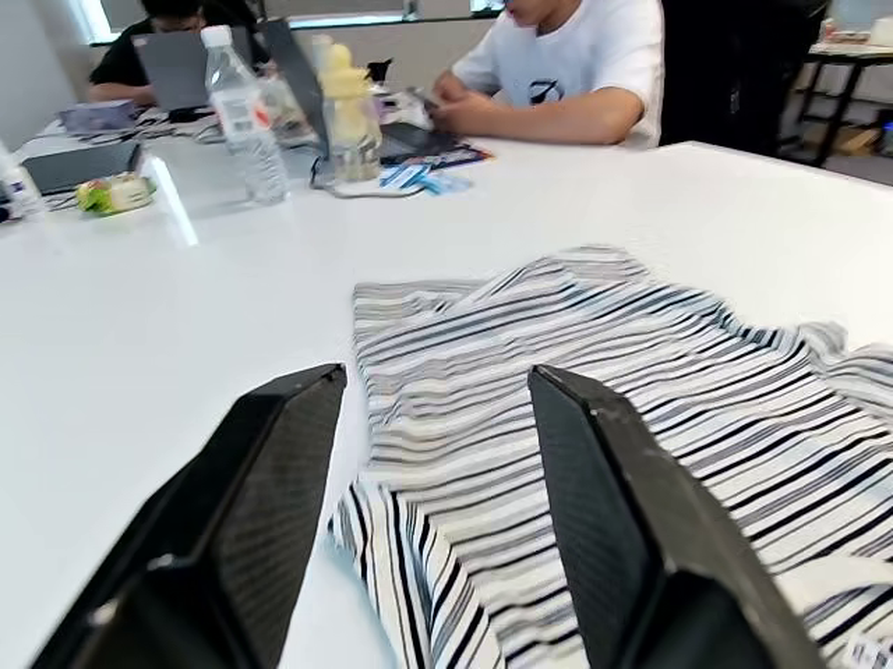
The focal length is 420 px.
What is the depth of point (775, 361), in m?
0.316
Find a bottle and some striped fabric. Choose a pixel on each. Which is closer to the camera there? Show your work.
Bottle: pixel (233, 91), depth: about 55.8 cm
Striped fabric: pixel (776, 418), depth: about 27.3 cm
Depths: 27.3 < 55.8
Answer: striped fabric
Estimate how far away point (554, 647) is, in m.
0.181
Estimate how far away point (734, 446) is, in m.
0.258
